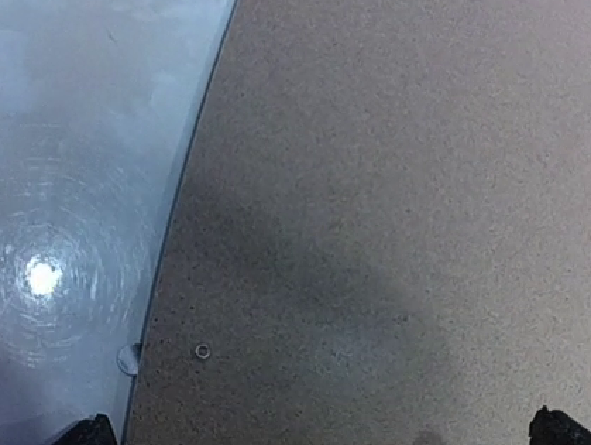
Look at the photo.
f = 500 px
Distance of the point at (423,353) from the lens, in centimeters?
14.6
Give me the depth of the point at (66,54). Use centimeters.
11.7
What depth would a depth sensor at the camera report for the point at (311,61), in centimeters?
15.9
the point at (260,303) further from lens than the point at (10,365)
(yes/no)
Yes
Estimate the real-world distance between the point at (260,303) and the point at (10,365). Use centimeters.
6.3
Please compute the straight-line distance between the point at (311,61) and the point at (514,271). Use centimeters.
10.5
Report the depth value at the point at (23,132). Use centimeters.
10.7
